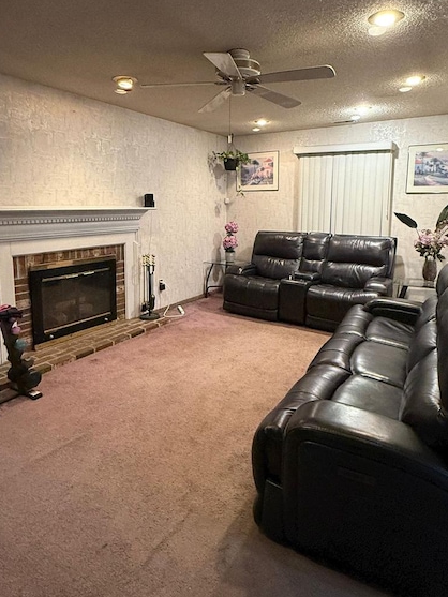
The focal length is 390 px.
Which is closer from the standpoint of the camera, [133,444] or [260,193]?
[133,444]

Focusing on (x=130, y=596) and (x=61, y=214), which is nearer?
(x=130, y=596)

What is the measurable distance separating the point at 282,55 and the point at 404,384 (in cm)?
218

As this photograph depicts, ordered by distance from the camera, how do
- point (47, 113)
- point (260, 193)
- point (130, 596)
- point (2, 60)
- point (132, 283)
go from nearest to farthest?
1. point (130, 596)
2. point (2, 60)
3. point (47, 113)
4. point (132, 283)
5. point (260, 193)

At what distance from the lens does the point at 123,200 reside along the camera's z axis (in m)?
4.15

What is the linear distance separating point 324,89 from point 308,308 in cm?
227

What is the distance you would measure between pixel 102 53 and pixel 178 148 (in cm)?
233

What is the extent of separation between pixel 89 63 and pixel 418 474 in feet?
10.0

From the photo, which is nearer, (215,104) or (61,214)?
(215,104)

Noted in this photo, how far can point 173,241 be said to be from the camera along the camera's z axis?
4.92 m

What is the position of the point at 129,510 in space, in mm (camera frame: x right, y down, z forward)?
(-431, 947, 1882)

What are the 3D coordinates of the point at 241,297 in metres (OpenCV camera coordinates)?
(0.22, -0.04, 4.81)

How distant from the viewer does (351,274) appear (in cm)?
459

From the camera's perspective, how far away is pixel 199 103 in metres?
3.64

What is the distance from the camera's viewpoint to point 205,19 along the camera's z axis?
195 cm

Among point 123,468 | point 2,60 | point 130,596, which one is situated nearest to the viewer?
point 130,596

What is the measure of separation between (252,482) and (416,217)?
3.86m

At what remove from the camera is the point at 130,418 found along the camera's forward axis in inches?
102

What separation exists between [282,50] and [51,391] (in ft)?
9.44

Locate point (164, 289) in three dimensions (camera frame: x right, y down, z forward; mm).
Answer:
(-745, -138, 4856)

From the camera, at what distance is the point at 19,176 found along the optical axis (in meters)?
3.18

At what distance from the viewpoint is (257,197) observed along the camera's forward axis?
5.66 metres

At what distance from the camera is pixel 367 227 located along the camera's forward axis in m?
4.93
